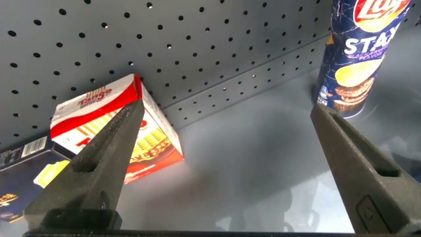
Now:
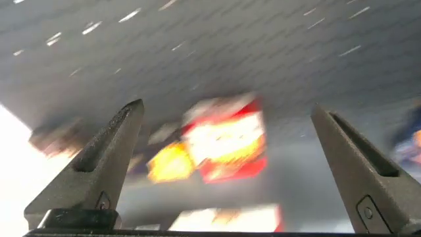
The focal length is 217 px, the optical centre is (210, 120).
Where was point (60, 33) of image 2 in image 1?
out of view
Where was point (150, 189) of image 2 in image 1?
hidden
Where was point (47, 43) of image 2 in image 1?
out of view
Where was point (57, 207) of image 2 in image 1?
on the gripper
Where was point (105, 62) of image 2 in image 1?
out of view
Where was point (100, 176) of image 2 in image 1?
on the gripper
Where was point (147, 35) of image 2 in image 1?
out of view
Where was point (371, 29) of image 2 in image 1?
out of view
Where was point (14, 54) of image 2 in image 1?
out of view
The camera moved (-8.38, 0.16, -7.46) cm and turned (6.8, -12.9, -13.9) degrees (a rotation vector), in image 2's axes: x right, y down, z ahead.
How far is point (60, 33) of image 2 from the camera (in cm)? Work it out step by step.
Same point in image 1: out of view, so can't triangulate
Depth by eye ≈ 30.8 cm
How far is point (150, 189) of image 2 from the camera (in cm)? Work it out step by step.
Same point in image 1: hidden, so can't triangulate
Depth by eye ≈ 44.3 cm
